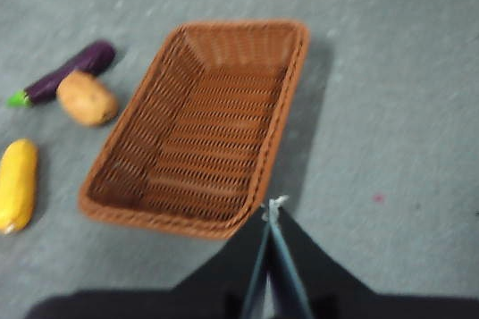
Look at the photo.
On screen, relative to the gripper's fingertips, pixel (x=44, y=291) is lower.
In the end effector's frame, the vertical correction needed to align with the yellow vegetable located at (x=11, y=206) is 16.5 cm down.
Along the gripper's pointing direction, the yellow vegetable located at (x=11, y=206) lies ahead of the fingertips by 27.8 cm.
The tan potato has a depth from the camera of 51.2 cm.
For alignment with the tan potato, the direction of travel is left.
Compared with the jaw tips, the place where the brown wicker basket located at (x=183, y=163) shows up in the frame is higher.
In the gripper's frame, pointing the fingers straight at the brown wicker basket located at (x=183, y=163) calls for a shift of 10.5 cm to the left and 12.6 cm down.
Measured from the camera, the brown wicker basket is 46.5 cm away.
